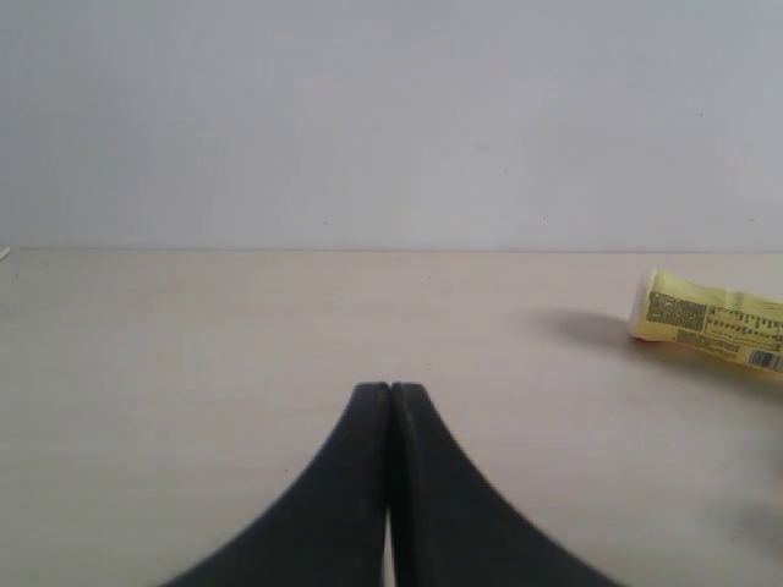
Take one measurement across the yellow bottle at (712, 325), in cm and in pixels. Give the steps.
Physical span ≈ 5.6 cm
Endpoints: (705, 352), (724, 289)
Span in the image = √((724 - 705)² + (352 - 289)²) = 66 px
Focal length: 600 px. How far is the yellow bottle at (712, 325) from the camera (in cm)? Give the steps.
Depth = focal length · physical span / span in the image = 600 · 5.6 / 66 = 50.9 cm
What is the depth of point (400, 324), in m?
0.57
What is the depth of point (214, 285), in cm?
63.6
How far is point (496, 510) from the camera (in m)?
0.07
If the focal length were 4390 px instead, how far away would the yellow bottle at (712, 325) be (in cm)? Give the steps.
Depth = focal length · physical span / span in the image = 4390 · 5.6 / 66 = 372.5 cm
